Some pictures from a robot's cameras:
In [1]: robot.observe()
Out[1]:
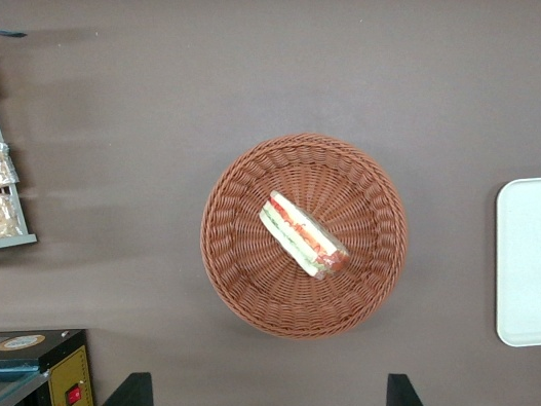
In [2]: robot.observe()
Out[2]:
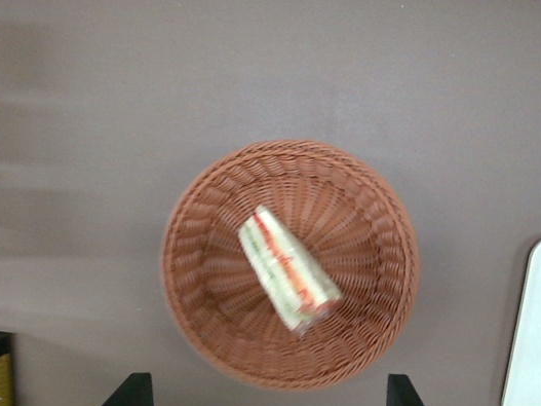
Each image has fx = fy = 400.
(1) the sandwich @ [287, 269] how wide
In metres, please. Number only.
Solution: 0.060
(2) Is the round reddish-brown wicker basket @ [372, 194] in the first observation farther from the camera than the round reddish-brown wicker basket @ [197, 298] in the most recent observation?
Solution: yes
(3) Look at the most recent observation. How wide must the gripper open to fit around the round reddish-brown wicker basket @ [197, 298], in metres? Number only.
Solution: 0.290
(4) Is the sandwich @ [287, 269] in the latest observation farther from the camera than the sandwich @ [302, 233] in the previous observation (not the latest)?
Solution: no
